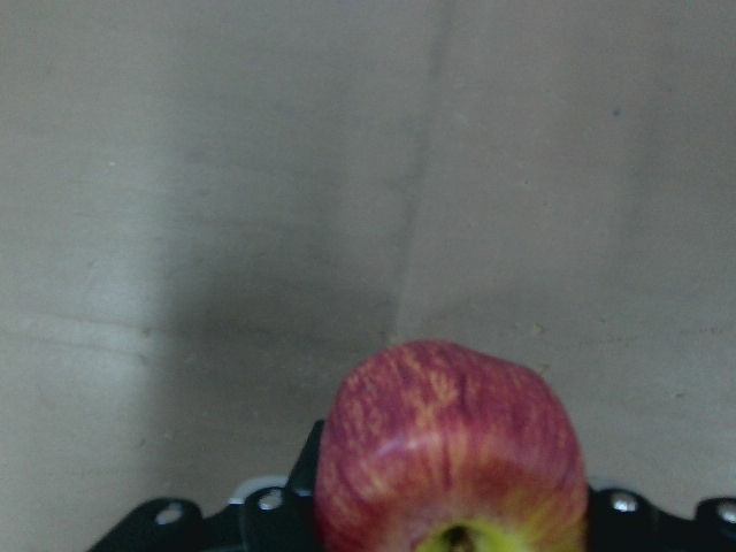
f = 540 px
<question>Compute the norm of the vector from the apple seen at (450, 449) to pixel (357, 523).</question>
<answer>~23 mm</answer>
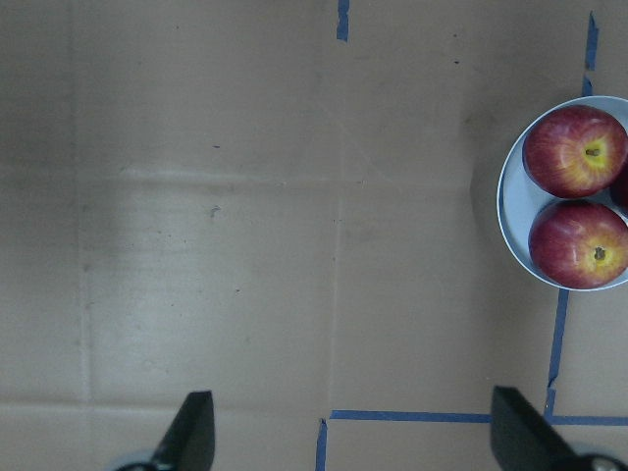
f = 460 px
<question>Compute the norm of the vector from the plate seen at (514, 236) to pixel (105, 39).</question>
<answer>~423 mm</answer>
